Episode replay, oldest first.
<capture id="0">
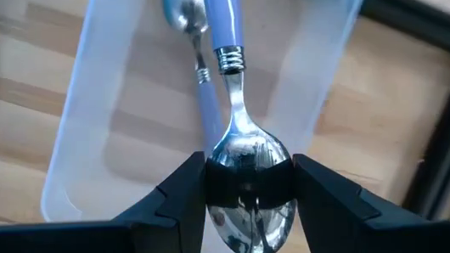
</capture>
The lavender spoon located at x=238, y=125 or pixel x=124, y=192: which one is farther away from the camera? pixel x=124, y=192
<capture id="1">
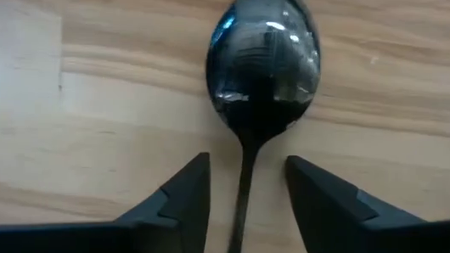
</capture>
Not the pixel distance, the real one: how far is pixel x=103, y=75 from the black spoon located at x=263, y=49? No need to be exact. roughly 60 millimetres
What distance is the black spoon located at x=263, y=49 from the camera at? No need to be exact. roughly 81 millimetres
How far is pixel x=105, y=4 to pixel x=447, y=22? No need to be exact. roughly 117 millimetres
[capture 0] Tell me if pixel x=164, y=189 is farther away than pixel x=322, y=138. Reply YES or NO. NO
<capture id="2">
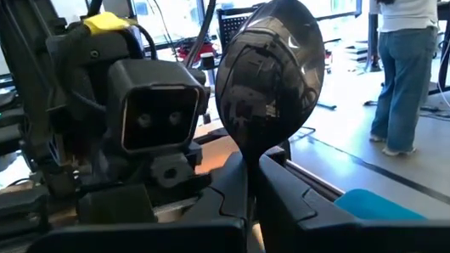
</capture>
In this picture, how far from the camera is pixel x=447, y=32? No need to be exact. roughly 2554 millimetres
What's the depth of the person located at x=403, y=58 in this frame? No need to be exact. roughly 1710 millimetres
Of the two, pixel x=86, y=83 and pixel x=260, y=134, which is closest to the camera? pixel x=260, y=134
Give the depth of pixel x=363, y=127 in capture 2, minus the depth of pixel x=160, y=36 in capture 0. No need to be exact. 2335 millimetres
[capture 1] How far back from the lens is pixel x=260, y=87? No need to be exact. roughly 82 millimetres
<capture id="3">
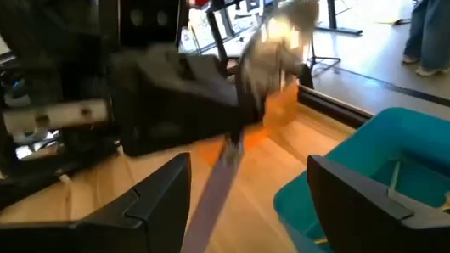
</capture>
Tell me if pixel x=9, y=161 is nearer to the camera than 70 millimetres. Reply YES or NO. NO
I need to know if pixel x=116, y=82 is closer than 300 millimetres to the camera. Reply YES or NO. YES
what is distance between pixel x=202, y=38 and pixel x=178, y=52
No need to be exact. roughly 3382 millimetres
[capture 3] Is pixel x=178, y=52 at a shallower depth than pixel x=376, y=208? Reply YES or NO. NO
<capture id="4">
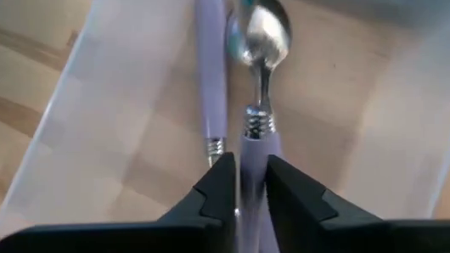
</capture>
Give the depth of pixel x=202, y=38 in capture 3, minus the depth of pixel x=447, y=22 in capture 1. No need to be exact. 3297 millimetres
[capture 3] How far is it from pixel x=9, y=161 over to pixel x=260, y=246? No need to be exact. roughly 231 millimetres
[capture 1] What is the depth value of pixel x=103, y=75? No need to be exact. roughly 102 millimetres
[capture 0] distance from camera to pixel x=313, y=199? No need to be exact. roughly 84 millimetres
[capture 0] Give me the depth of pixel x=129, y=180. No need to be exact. roughly 213 millimetres
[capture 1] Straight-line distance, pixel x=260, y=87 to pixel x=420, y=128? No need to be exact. roughly 61 millimetres
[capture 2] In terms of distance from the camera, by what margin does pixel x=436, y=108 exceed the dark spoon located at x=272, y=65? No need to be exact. roughly 2512 millimetres
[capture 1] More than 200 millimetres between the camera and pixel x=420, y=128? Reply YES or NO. NO
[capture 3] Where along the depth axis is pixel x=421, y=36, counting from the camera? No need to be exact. roughly 1918 millimetres
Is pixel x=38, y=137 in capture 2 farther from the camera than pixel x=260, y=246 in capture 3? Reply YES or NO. YES
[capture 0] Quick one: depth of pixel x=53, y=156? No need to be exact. roughly 204 millimetres
